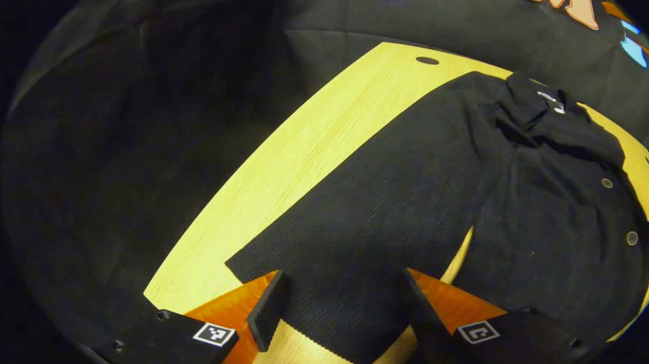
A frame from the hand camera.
The garment at (x=430, y=205) sits 16.1 cm from the camera.
The distance from the camera to the table at (x=313, y=147) comes out to 21.6 cm.
Looking at pixel (x=147, y=150) and pixel (x=204, y=154), the one further back is pixel (x=204, y=154).
Between the table at (x=313, y=147) and the garment at (x=430, y=205), the distance is 12.0 cm.
The distance from the camera to pixel (x=329, y=327) is 11.1 cm.
